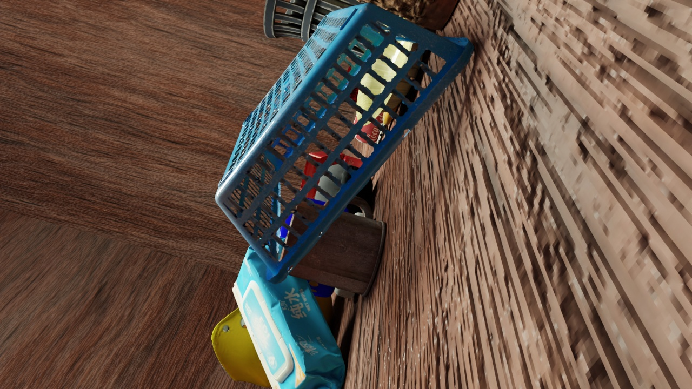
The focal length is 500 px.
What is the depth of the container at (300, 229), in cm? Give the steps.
Opposite edges: (308, 195), (318, 297)
True size across the line of sight ≈ 14.3 cm
Size in the image = √((318 − 308)² + (297 − 195)²) = 102 px
Distance from the camera = focal length × true size / size in the image = 500 × 14.3 / 102 = 70.1 cm
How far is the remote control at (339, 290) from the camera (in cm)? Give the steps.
Opposite edges: (354, 214), (344, 298)
True size across the line of sight ≈ 11.2 cm
Size in the image = √((354 − 344)² + (298 − 214)²) = 85 px
Distance from the camera = focal length × true size / size in the image = 500 × 11.2 / 85 = 65.9 cm
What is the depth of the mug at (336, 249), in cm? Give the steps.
Opposite edges: (287, 234), (380, 260)
True size across the line of sight ≈ 11.2 cm
Size in the image = √((380 − 287)² + (260 − 234)²) = 97 px
Distance from the camera = focal length × true size / size in the image = 500 × 11.2 / 97 = 57.7 cm
